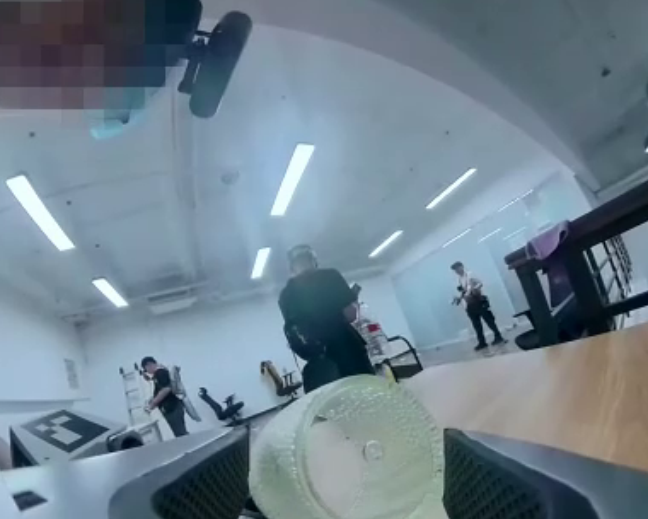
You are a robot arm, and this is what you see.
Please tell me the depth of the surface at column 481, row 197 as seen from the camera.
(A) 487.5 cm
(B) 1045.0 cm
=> A
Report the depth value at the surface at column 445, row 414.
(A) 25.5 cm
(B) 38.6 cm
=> B
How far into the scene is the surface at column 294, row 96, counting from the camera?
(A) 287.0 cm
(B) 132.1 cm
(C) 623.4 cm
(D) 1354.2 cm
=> A
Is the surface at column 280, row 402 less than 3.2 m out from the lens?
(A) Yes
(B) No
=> B
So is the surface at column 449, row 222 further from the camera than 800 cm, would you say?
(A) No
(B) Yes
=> A
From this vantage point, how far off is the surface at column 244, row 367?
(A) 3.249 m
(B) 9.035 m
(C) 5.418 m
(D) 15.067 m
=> C
